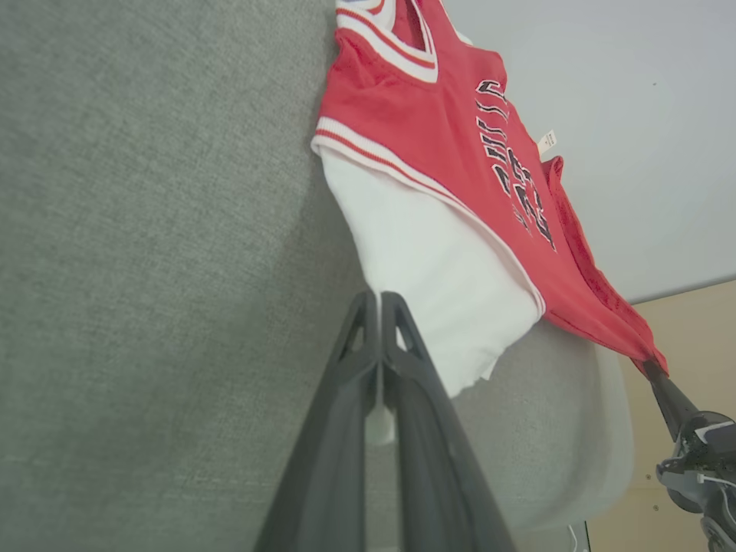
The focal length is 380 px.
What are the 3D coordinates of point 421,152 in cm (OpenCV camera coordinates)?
(2.9, -6.6, 20.1)

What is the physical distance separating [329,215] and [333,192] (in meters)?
0.012

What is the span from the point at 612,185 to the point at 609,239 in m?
0.220

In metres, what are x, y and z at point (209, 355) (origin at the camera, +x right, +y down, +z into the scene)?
(-0.053, 0.027, 0.123)

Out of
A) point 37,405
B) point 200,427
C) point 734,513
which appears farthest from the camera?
point 734,513

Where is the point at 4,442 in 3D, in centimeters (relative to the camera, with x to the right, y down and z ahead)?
(-8.8, 4.1, 8.3)

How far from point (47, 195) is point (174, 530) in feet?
0.343

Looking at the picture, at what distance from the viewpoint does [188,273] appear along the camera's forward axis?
4.81 inches

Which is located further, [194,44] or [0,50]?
[194,44]

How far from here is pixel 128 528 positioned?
0.099 m

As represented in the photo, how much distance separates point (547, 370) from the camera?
0.322 m

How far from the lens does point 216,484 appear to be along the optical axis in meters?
0.118

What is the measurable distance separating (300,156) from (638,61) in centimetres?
76.1

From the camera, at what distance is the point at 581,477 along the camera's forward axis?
34.2cm

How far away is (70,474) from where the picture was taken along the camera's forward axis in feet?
0.301

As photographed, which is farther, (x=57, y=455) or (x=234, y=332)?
(x=234, y=332)

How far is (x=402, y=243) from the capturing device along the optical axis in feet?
0.576

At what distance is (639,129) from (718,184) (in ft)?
0.997

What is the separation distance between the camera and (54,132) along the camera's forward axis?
102 millimetres

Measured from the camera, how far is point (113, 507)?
0.097m

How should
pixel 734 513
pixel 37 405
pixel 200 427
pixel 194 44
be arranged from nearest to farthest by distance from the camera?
pixel 37 405, pixel 200 427, pixel 194 44, pixel 734 513

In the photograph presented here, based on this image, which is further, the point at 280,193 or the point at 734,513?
the point at 734,513

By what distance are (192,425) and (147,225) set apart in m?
0.066
